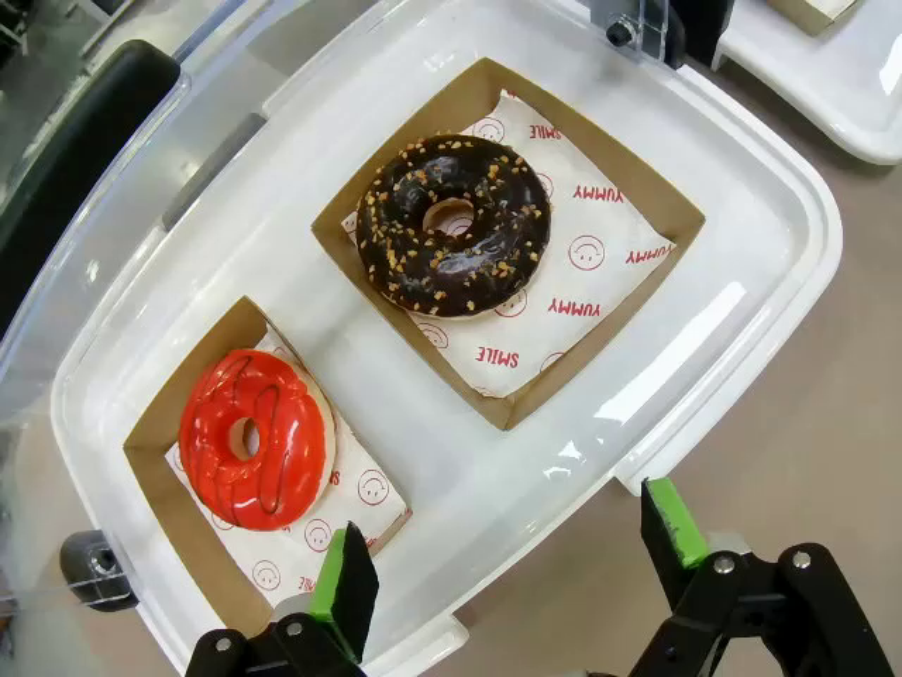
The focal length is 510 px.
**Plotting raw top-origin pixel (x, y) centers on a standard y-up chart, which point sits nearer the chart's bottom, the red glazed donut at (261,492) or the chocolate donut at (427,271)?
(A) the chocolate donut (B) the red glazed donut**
A

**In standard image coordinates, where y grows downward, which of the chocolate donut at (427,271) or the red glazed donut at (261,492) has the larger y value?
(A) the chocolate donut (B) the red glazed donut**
B

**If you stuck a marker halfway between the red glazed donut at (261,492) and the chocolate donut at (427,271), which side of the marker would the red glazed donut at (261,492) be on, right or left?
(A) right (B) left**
B

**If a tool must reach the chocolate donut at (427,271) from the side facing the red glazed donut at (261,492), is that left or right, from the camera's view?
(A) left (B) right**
A

